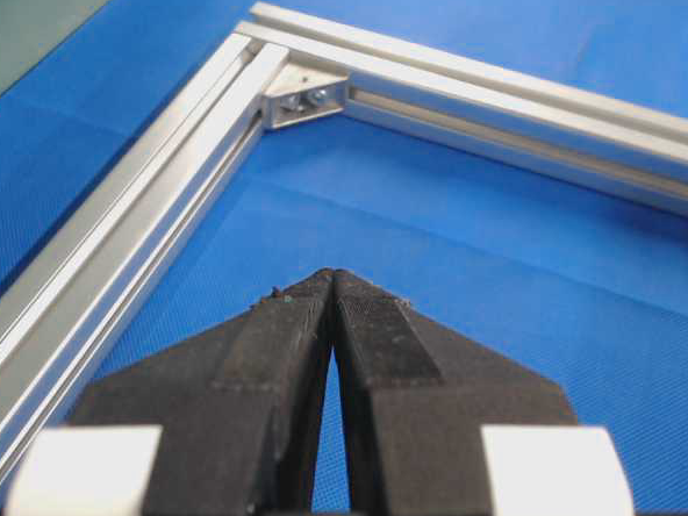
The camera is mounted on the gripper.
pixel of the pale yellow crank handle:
can't see any pale yellow crank handle
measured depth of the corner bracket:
32.8 centimeters
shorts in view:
0
